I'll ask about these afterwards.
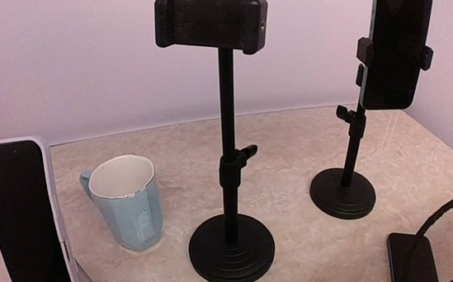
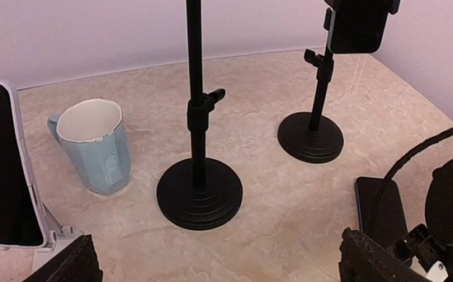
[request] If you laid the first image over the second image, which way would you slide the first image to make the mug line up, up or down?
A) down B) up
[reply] B
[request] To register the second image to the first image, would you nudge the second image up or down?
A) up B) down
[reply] B
